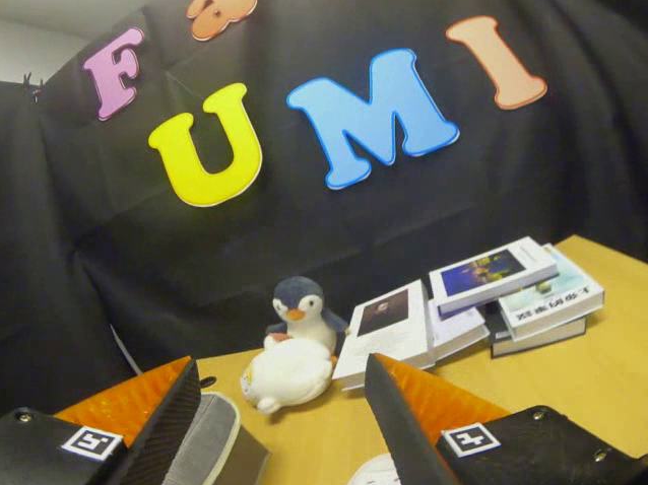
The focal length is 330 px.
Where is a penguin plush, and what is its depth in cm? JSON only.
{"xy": [312, 323], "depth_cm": 64.6}
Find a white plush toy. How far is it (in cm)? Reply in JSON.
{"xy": [285, 378], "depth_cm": 51.9}
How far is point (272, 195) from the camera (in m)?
0.85
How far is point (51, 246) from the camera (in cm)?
97.6
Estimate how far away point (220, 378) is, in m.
0.76
